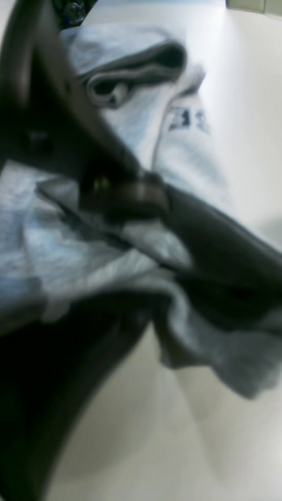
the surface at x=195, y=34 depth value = 12.1 inches
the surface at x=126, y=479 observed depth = 3.1 inches
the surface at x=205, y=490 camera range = 3.0 inches
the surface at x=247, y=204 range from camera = 5.6 inches
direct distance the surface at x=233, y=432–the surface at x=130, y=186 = 4.1 inches
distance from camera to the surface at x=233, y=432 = 3.3 inches
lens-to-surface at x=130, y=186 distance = 3.2 inches
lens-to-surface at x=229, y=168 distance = 6.1 inches
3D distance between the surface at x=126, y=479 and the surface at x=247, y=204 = 6.0 inches
